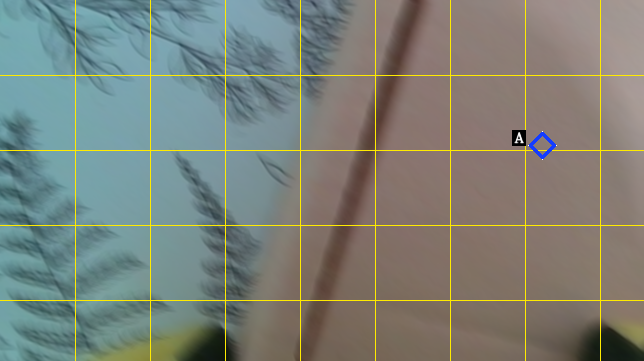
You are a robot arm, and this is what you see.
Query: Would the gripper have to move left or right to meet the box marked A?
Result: right
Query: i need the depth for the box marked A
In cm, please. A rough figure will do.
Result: about 10 centimeters
